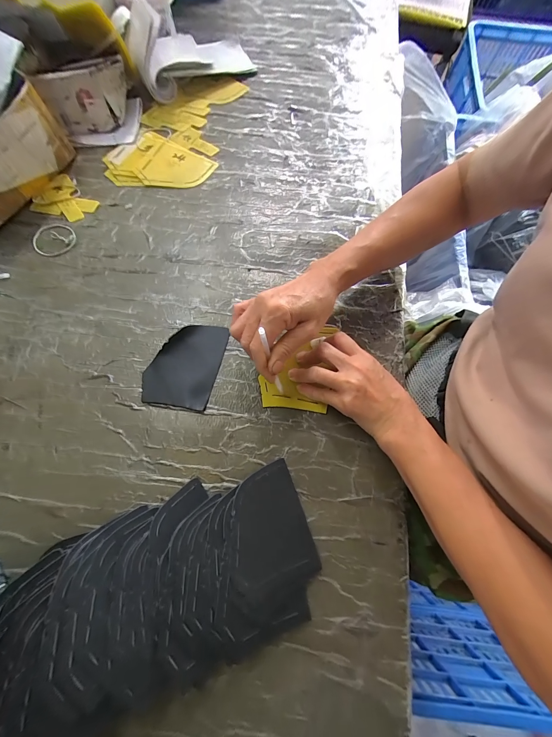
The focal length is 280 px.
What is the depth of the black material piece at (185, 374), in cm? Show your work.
Edges: (195, 325), (170, 407)
Physical size ≈ 10.6 cm
Apparent size = √((195 - 170)² + (407 - 325)²) = 86 px
Depth = focal length × physical size / apparent size = 280 × 10.6 / 86 = 34.5 cm
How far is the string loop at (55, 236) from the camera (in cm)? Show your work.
Edges: (32, 240), (77, 240)
Physical size ≈ 6.4 cm
Apparent size = 77 - 32 = 45 px
Depth = focal length × physical size / apparent size = 280 × 6.4 / 45 = 39.8 cm
